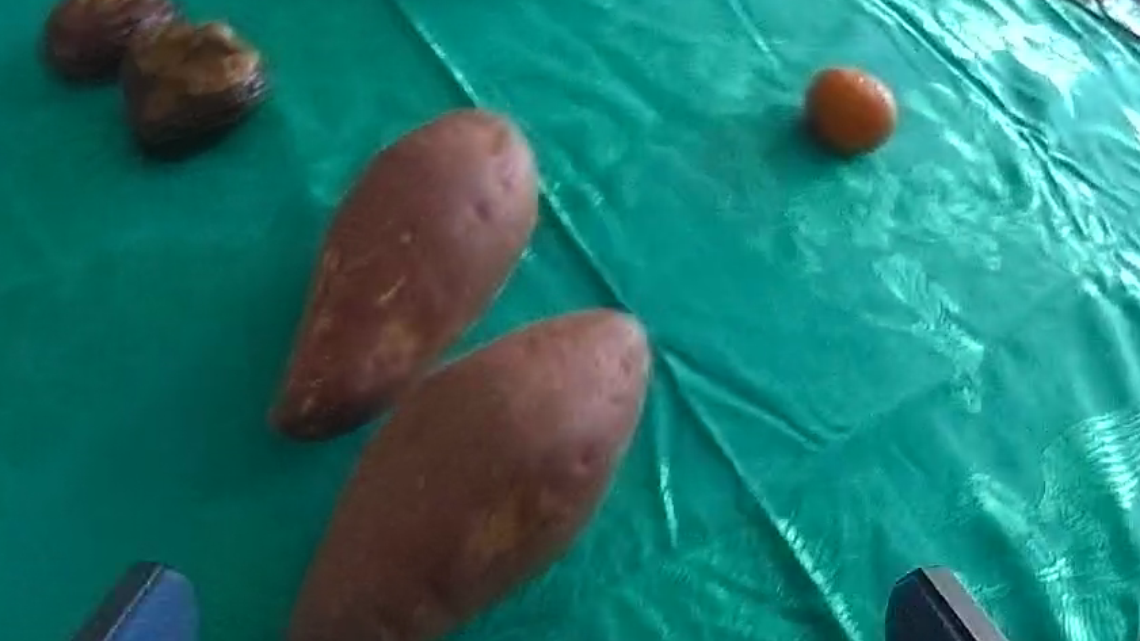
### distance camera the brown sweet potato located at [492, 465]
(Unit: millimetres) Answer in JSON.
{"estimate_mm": 134}

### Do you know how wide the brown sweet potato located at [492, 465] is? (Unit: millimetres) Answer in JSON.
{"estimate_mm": 36}

